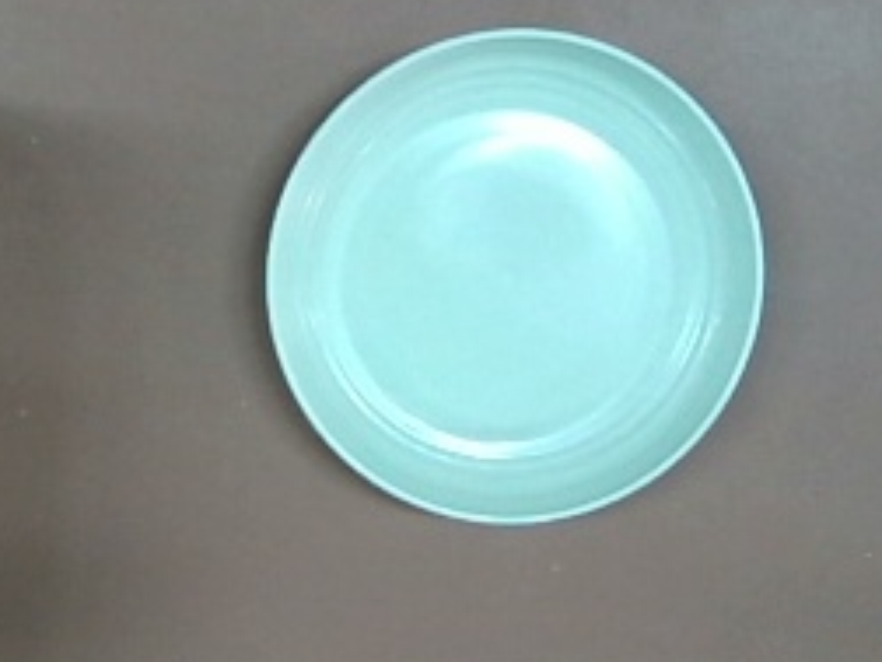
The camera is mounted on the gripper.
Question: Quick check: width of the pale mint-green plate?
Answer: That'd be about 198 mm.

